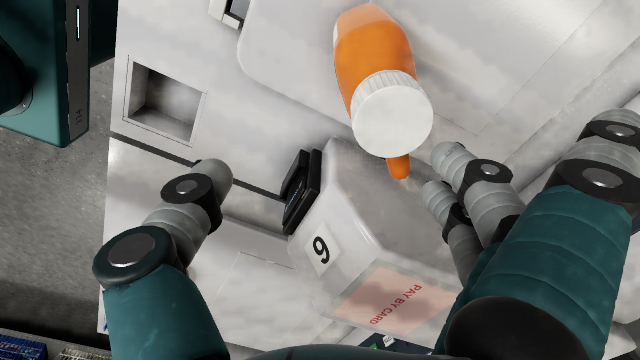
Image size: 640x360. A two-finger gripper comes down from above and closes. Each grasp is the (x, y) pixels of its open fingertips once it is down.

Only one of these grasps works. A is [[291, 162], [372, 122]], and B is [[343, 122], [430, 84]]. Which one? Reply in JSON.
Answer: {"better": "B", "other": "finger_hits_object"}

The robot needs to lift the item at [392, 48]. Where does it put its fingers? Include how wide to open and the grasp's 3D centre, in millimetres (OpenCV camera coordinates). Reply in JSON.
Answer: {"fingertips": [[332, 111], [433, 67]], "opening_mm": 69, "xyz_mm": [40, -59, 193]}

